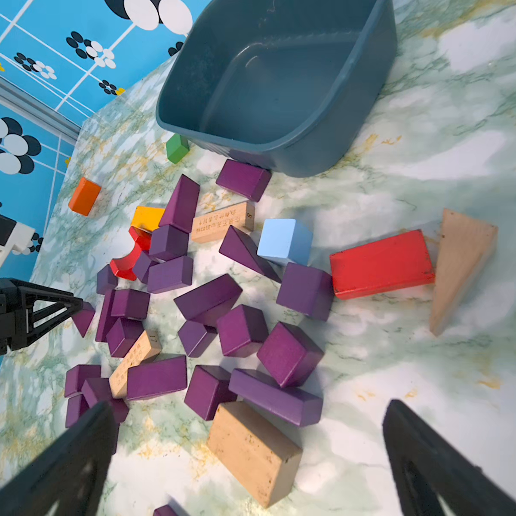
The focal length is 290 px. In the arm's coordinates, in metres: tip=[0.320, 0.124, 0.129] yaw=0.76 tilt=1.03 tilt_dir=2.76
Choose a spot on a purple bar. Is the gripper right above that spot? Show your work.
Purple bar: pixel (292, 403)
Spot straight below the gripper: (351, 406)
Error right in the image ≈ -0.028 m
Error up in the image ≈ 0.001 m
Image right, in the arm's axes = (cos(yaw), sin(yaw)) = (cos(0.76), sin(0.76)) = (0.725, 0.689)
Image up, in the arm's axes = (-sin(yaw), cos(yaw)) = (-0.689, 0.725)
Move = error right × image right + error up × image up = -0.028 × (0.725, 0.689) + 0.001 × (-0.689, 0.725) = (-0.021, -0.019) m
Goal = tip + move = (0.320, 0.124) + (-0.021, -0.019) = (0.299, 0.105) m
Length of the move = √((-0.021)² + (-0.019)²) = 0.028 m
Lined up (within 0.02 m)? 0.028 ≥ 0.02, so no
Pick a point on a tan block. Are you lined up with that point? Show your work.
Tan block: pixel (255, 450)
Spot straight below the gripper: (351, 406)
Error right in the image ≈ -0.056 m
Error up in the image ≈ -0.024 m
Image right, in the arm's axes = (cos(yaw), sin(yaw)) = (cos(0.76), sin(0.76)) = (0.725, 0.689)
Image up, in the arm's axes = (-sin(yaw), cos(yaw)) = (-0.689, 0.725)
Move = error right × image right + error up × image up = -0.056 × (0.725, 0.689) + (-0.024) × (-0.689, 0.725) = (-0.024, -0.056) m
Goal = tip + move = (0.320, 0.124) + (-0.024, -0.056) = (0.296, 0.068) m
Length of the move = √((-0.024)² + (-0.056)²) = 0.061 m
Lined up (within 0.02 m)? 0.061 ≥ 0.02, so no
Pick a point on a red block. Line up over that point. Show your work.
Red block: pixel (389, 264)
Spot straight below the gripper: (351, 406)
Error right in the image ≈ 0.040 m
Error up in the image ≈ 0.077 m
Image right, in the arm's axes = (cos(yaw), sin(yaw)) = (cos(0.76), sin(0.76)) = (0.725, 0.689)
Image up, in the arm's axes = (-sin(yaw), cos(yaw)) = (-0.689, 0.725)
Move = error right × image right + error up × image up = 0.040 × (0.725, 0.689) + 0.077 × (-0.689, 0.725) = (-0.024, 0.083) m
Goal = tip + move = (0.320, 0.124) + (-0.024, 0.083) = (0.296, 0.207) m
Length of the move = √((-0.024)² + 0.083²) = 0.086 m
Already lined up (within 0.02 m)? 0.086 ≥ 0.02, so no
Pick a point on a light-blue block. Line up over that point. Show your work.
Light-blue block: pixel (286, 237)
Spot straight below the gripper: (351, 406)
Error right in the image ≈ -0.023 m
Error up in the image ≈ 0.108 m
Image right, in the arm's axes = (cos(yaw), sin(yaw)) = (cos(0.76), sin(0.76)) = (0.725, 0.689)
Image up, in the arm's axes = (-sin(yaw), cos(yaw)) = (-0.689, 0.725)
Move = error right × image right + error up × image up = -0.023 × (0.725, 0.689) + 0.108 × (-0.689, 0.725) = (-0.091, 0.062) m
Goal = tip + move = (0.320, 0.124) + (-0.091, 0.062) = (0.229, 0.186) m
Length of the move = √((-0.091)² + 0.062²) = 0.110 m
Already lined up (within 0.02 m)? 0.110 ≥ 0.02, so no
